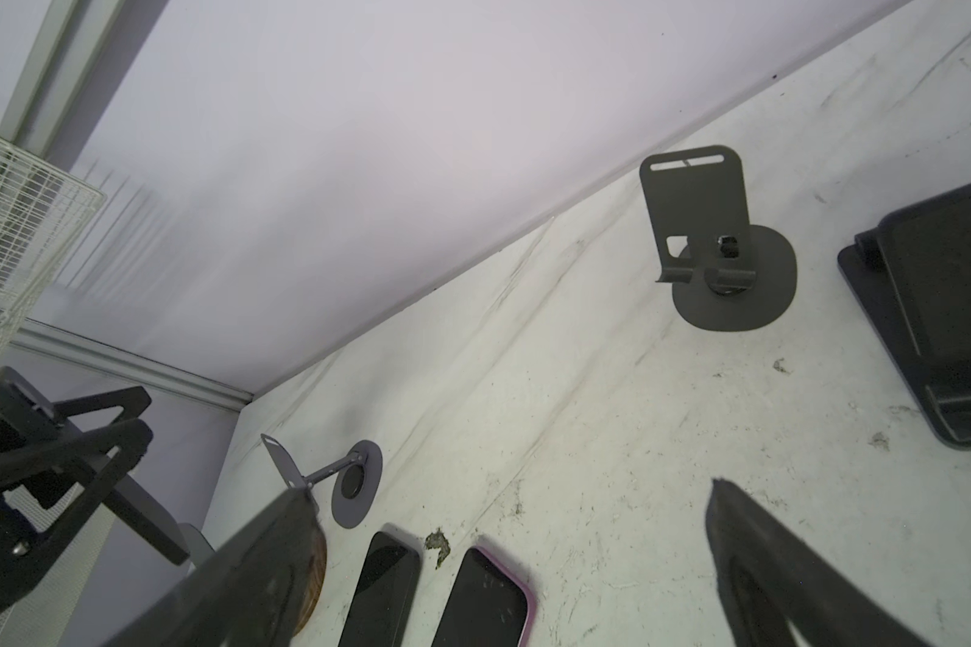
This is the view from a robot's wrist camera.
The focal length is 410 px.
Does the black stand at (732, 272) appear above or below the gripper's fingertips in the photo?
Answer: Above.
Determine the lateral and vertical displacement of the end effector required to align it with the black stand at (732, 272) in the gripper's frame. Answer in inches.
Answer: 5.7 inches to the right, then 1.2 inches down.
